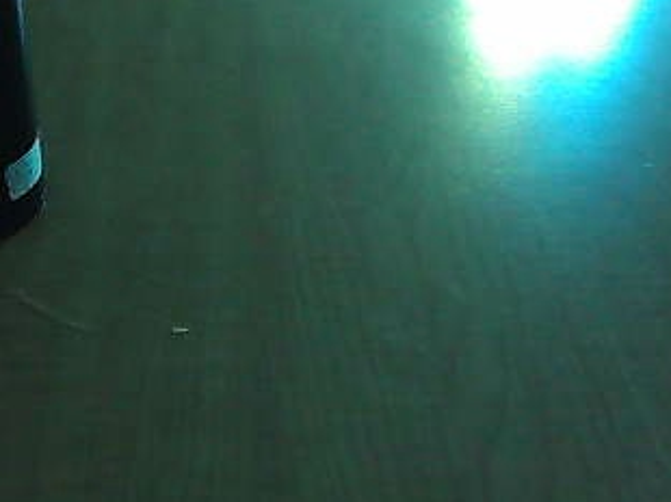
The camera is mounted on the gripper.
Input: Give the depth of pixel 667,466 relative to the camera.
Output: Maybe 277 millimeters.
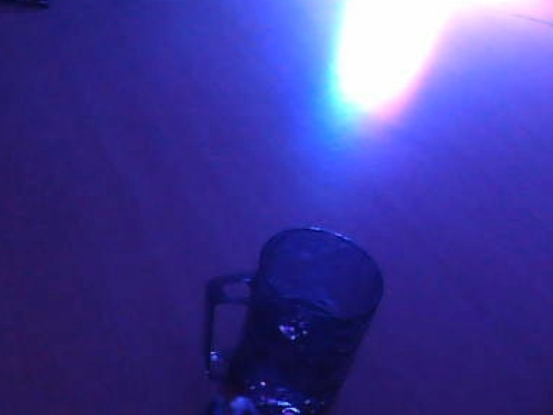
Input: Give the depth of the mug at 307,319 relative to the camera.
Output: Maybe 360 millimeters.
